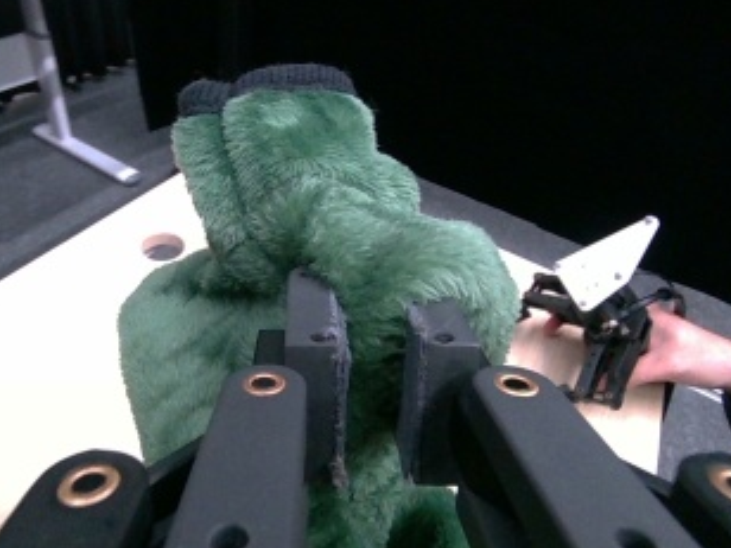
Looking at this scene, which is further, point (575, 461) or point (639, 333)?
point (639, 333)

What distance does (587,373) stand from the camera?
1.509 feet

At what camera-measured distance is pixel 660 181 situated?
107.8 centimetres

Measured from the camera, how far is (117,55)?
2.233 m

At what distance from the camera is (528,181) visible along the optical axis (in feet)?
4.006

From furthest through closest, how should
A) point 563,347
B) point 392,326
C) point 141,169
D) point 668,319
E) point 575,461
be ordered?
point 141,169, point 563,347, point 668,319, point 392,326, point 575,461

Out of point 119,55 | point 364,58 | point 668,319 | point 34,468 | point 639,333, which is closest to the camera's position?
point 34,468

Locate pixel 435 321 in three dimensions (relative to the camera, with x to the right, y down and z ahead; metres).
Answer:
(0.011, 0.008, 0.086)

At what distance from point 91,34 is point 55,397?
2208mm

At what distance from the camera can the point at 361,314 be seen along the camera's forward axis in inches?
3.68

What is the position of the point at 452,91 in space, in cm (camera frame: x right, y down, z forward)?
(19.6, -42.4, 121.5)

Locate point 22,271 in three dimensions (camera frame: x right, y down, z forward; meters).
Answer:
(-0.346, -0.002, 0.485)

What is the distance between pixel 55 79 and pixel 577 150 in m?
1.595

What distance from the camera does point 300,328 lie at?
8.4cm

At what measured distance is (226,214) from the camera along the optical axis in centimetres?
11.8

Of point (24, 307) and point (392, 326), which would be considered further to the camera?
point (24, 307)

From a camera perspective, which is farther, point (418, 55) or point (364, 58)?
point (364, 58)

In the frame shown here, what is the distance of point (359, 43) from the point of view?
129.4 cm

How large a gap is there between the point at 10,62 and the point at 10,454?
1.701m

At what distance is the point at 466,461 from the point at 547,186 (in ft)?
3.981

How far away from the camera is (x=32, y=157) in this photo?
1.687 meters

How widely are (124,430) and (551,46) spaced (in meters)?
1.038

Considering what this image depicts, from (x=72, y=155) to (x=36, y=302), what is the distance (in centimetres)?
153.0
